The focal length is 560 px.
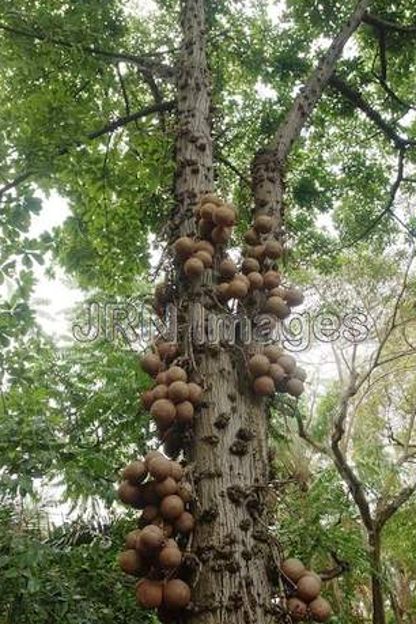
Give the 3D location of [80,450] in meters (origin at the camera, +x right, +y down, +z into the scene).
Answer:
(-0.71, 0.78, 3.16)

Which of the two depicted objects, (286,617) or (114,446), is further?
(114,446)

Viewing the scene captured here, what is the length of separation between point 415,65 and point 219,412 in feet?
19.1

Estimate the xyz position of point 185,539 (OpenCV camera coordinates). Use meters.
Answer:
(-0.07, 0.73, 1.79)

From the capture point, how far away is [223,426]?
6.63ft

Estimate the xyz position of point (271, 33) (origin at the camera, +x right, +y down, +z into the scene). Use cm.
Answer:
(78, -344, 702)

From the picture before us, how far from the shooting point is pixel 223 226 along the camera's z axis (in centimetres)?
250

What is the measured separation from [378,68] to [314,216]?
6.09 ft

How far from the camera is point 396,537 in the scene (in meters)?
10.1

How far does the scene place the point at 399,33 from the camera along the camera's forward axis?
567 centimetres

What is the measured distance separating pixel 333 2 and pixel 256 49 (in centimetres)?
102

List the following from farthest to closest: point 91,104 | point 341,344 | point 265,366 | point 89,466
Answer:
point 341,344 > point 91,104 > point 89,466 > point 265,366

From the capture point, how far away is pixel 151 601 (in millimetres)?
1639

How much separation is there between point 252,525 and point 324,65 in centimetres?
295

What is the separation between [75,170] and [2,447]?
9.61 feet

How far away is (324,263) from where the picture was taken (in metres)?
7.35

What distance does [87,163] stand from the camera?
5082mm

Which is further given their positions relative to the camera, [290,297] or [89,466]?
[89,466]

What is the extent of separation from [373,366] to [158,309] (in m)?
7.39

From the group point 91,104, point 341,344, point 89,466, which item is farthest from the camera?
point 341,344

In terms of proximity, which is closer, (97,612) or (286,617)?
(286,617)

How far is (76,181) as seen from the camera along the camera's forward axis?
533 centimetres

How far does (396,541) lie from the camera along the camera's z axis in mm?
10154
